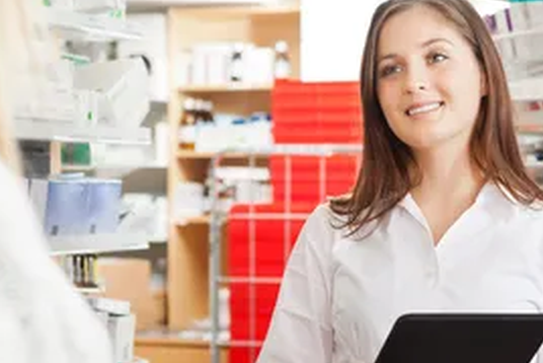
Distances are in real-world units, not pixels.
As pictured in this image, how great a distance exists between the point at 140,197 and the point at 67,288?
7.58 meters

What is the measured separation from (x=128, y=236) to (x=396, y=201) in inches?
34.5

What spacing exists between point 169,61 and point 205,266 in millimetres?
1330

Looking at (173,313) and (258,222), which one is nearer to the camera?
(258,222)

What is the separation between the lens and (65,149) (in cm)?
333

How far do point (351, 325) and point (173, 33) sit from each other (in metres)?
6.21

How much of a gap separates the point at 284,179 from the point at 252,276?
1.31 feet

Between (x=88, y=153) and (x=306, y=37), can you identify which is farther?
(x=306, y=37)

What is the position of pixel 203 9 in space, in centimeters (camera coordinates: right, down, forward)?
(-42, -108, 811)

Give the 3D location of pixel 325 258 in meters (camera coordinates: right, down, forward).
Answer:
(0.09, 0.14, 2.23)

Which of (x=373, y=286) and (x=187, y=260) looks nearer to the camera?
(x=373, y=286)

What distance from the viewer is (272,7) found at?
792 cm

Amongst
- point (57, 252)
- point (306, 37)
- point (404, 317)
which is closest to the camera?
point (404, 317)

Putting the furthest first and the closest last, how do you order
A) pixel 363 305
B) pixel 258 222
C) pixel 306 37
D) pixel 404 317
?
1. pixel 306 37
2. pixel 258 222
3. pixel 363 305
4. pixel 404 317

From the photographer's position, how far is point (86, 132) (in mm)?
2602

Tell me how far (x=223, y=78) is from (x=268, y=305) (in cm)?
339

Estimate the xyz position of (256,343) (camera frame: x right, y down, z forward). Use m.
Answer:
(-0.06, 0.62, 4.87)

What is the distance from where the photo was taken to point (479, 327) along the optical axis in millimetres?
1756

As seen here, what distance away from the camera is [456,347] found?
1.79 metres

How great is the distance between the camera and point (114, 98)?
109 inches

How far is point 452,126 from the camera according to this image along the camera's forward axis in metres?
2.18

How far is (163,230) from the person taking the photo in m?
8.27

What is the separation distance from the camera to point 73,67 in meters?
2.85
